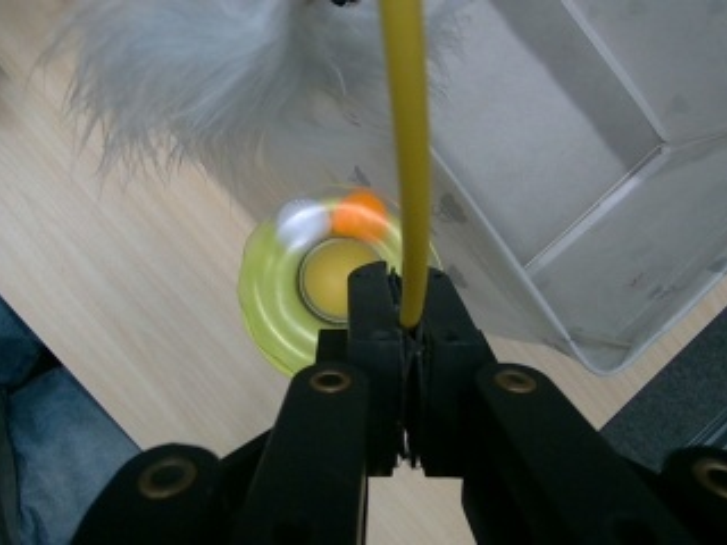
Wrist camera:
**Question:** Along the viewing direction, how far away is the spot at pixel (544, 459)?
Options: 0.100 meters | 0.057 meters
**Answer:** 0.057 meters

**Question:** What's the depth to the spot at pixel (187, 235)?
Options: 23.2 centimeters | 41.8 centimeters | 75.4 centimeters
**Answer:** 41.8 centimeters

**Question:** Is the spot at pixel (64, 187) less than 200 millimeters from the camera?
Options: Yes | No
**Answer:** No

